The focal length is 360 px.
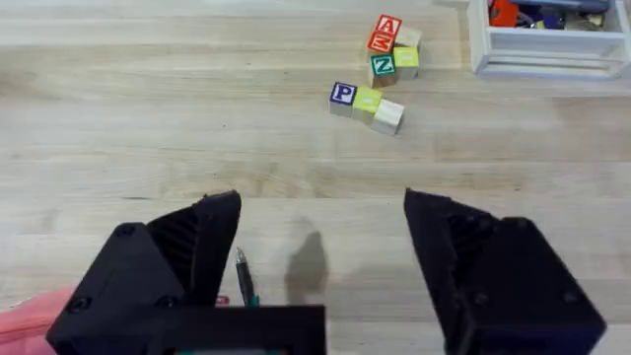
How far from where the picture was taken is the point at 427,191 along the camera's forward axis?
0.432m

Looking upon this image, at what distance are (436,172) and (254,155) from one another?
0.738ft

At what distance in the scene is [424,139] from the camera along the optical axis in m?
0.455

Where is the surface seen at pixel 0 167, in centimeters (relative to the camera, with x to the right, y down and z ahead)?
(-40.5, -0.7, 45.6)

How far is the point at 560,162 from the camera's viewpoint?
44.1 cm

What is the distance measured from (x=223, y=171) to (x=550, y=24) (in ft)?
1.534

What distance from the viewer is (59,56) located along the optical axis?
512 mm

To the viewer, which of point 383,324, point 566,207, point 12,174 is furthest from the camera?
point 12,174

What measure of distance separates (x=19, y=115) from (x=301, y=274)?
0.432 m

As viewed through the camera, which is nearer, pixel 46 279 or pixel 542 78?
pixel 46 279

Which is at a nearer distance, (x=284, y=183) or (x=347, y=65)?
(x=284, y=183)

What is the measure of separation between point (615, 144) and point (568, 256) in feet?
0.535

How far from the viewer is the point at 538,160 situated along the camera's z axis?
442 millimetres

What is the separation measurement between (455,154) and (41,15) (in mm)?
626

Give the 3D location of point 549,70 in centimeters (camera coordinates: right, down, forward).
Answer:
(30.3, -13.5, 47.5)

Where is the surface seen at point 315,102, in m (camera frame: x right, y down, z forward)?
(-0.006, -0.093, 0.477)

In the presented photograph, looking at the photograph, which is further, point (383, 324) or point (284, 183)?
point (284, 183)

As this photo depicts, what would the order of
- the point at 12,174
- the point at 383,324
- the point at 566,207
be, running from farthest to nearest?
the point at 12,174, the point at 566,207, the point at 383,324

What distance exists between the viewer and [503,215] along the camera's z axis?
1.374 feet

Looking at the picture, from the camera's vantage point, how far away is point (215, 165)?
45.0 centimetres

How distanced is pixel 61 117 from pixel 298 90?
0.317m

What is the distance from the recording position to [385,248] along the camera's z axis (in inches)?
16.16

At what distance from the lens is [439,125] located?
461 mm
